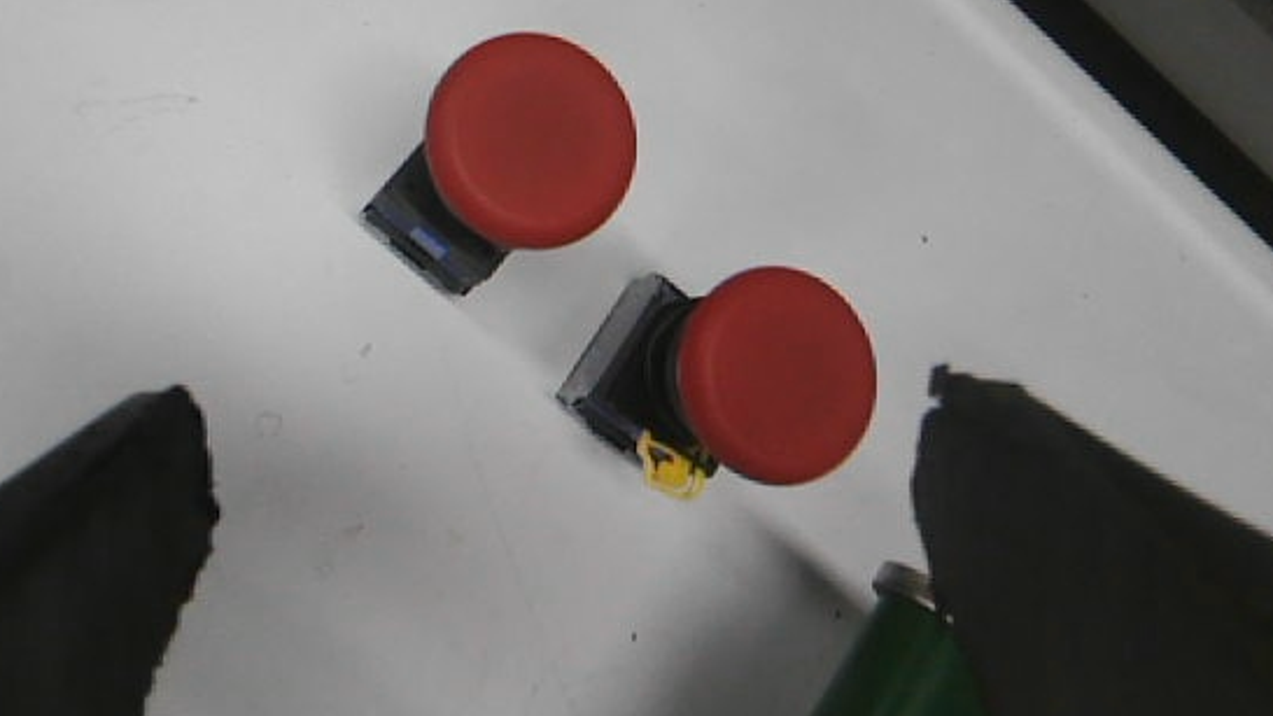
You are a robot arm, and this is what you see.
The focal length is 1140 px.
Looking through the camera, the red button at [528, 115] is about 200 mm away.
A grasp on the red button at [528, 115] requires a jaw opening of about 38 mm.
